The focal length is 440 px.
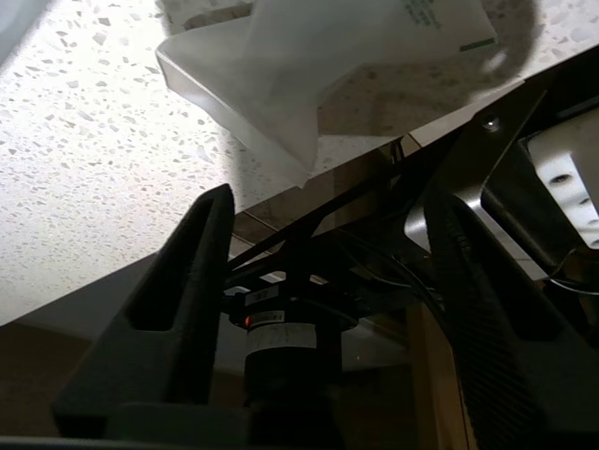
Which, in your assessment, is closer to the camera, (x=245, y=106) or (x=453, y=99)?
(x=245, y=106)

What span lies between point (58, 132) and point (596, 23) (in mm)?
212

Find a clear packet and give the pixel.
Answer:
(327,56)

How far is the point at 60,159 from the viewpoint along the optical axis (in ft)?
0.685

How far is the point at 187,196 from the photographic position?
235 millimetres

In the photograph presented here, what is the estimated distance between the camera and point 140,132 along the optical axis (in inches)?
7.56

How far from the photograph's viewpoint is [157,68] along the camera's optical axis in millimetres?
162

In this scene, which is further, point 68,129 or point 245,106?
point 68,129

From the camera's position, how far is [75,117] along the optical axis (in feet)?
0.604

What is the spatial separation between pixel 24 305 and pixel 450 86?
40.2 cm

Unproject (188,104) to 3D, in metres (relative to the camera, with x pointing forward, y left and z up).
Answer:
(0.177, 0.045, 0.049)

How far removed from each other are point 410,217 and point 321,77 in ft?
0.535

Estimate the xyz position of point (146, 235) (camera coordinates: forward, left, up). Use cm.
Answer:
(27.5, 9.6, -0.6)

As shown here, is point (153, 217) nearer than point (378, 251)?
Yes

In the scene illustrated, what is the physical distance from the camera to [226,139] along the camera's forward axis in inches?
7.71

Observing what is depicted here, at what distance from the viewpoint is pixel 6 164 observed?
0.700 ft

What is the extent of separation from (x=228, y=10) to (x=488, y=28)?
0.081 metres

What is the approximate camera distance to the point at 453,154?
27.1 centimetres
